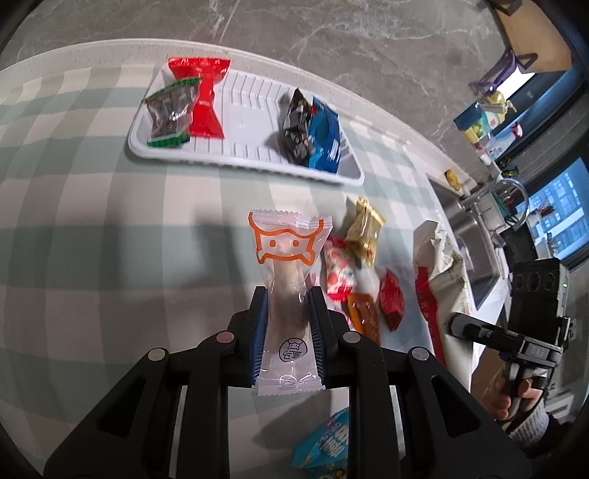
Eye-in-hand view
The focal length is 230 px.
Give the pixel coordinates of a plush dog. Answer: I don't see the plush dog anywhere in the frame.
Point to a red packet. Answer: 204,92
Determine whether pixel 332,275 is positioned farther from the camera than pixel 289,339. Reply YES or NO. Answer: YES.
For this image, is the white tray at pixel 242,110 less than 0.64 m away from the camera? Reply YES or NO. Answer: YES.
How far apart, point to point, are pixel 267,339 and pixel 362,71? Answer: 0.443 m.
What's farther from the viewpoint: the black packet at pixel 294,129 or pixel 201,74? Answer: The black packet at pixel 294,129.
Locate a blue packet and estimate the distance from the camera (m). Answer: 326,136, 0.273 m
